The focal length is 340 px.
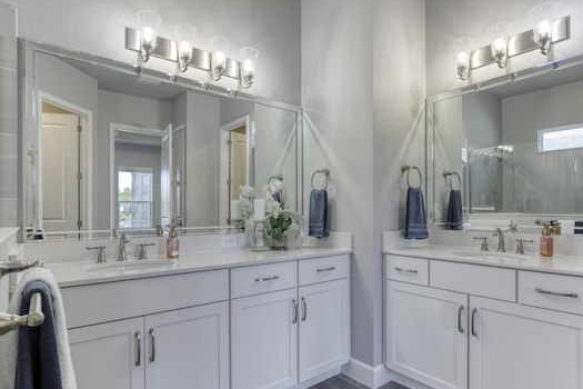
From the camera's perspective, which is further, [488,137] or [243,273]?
[488,137]

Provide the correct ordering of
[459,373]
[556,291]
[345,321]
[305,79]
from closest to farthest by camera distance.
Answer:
[556,291]
[459,373]
[345,321]
[305,79]

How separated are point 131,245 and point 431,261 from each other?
5.73ft

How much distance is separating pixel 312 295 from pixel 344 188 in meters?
0.78

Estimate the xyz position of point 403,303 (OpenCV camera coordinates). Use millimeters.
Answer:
(718, 702, 2151)

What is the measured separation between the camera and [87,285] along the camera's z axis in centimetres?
134

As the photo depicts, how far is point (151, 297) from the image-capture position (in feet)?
4.87

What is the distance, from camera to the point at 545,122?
6.82 feet

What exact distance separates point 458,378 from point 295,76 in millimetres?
2380

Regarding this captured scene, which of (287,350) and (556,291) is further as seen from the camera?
(287,350)

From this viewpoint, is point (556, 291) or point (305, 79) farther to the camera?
point (305, 79)

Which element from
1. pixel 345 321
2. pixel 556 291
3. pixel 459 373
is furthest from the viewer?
pixel 345 321

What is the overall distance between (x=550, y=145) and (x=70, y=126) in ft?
8.94

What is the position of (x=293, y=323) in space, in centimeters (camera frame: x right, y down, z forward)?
(1, 77, 200)

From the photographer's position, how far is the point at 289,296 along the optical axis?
6.54ft

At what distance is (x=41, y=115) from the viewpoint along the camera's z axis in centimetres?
171

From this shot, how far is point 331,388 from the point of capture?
7.09ft

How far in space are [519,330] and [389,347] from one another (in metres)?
0.83

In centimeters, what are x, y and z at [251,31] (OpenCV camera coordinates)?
(-30, -121, 259)

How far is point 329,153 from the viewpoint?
256 cm

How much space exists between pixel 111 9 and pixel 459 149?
2.39 m

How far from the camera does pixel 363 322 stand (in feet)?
7.43

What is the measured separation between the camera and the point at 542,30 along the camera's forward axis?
204 cm
